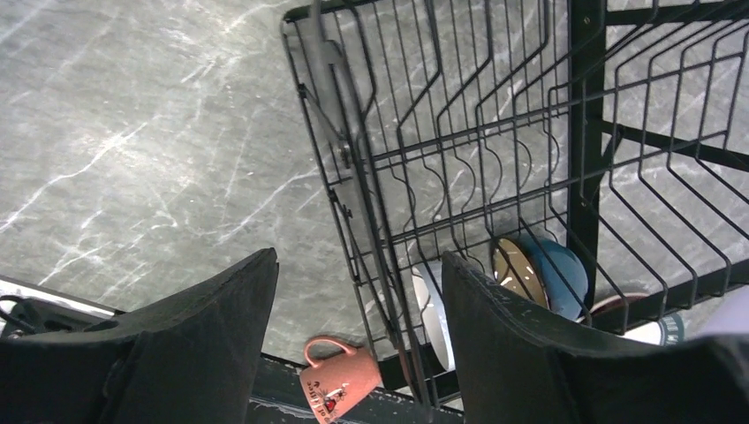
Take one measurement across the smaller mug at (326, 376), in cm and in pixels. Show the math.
Actual span: about 8.6 cm
Opposite edges: (305, 394), (362, 348)
Span in pixels = sqrt((362 - 305)^2 + (394 - 348)^2) = 73 px
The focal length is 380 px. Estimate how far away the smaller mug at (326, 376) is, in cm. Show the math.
Depth = focal length * actual span / span in pixels = 380 * 8.6 / 73 = 44.8 cm
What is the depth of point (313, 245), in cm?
43.0
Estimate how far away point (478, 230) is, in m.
0.477
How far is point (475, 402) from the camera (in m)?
0.098
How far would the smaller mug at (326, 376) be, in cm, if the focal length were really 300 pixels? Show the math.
Depth = focal length * actual span / span in pixels = 300 * 8.6 / 73 = 35.3 cm
